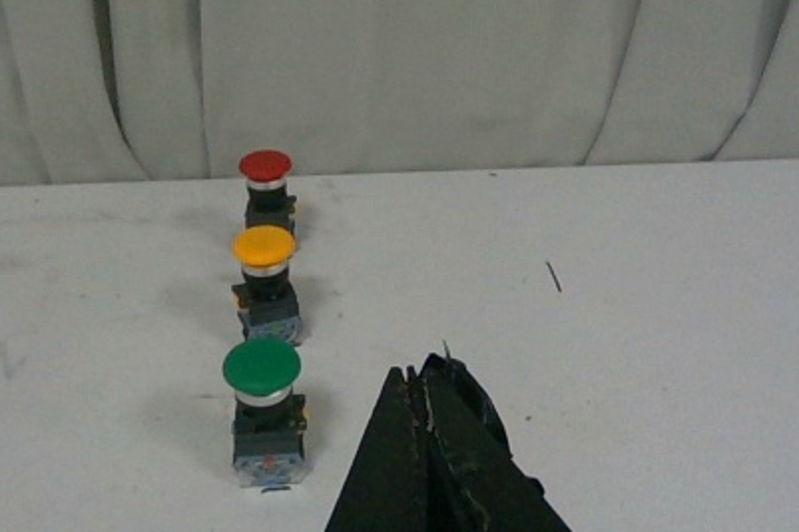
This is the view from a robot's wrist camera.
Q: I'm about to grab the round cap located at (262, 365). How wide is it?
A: roughly 1.4 inches
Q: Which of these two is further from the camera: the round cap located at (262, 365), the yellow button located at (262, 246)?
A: the yellow button
